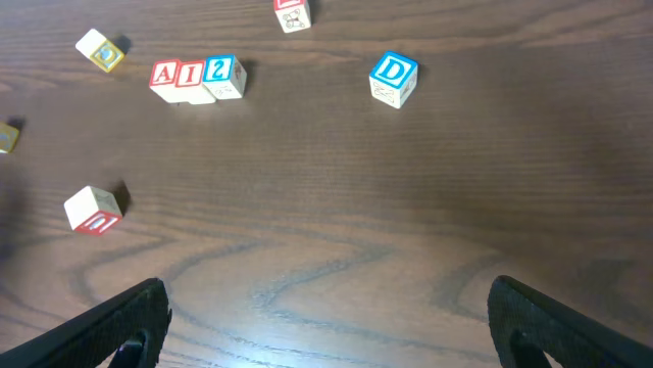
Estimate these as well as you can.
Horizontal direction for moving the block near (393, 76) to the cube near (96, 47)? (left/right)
Left
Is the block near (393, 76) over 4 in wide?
No
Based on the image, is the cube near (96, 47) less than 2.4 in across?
Yes
